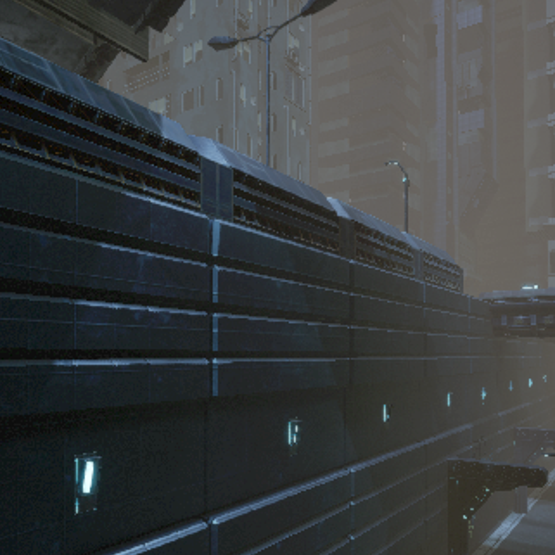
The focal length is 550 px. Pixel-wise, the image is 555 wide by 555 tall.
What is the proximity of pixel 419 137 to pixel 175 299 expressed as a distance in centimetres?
6137

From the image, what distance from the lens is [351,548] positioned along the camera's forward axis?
15.0 metres

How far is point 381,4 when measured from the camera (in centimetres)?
6173

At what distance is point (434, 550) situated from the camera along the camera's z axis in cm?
2089

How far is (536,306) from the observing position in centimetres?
2744

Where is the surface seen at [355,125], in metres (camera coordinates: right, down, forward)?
(8.25, -15.87, 61.67)

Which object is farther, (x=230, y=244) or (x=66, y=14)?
(x=66, y=14)

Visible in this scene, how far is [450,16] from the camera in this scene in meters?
69.3

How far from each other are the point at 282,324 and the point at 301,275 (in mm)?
1528

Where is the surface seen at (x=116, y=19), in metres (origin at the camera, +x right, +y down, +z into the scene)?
(-3.94, -6.18, 14.22)

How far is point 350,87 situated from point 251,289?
184ft

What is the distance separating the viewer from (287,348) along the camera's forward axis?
13.0 m

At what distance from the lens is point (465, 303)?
25.4 meters

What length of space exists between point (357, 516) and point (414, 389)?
614 centimetres

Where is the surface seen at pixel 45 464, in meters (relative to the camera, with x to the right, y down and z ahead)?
(-3.42, 2.77, 7.82)

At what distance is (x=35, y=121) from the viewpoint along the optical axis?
28.2 feet

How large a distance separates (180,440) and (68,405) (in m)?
2.74

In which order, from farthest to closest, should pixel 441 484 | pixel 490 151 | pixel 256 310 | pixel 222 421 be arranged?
pixel 490 151 → pixel 441 484 → pixel 256 310 → pixel 222 421

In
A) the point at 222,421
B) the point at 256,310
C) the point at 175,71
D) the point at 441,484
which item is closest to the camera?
the point at 222,421

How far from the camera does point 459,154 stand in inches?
2646

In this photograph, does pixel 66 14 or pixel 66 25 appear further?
pixel 66 25

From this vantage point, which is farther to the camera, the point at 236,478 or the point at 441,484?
the point at 441,484

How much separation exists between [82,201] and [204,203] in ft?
11.2
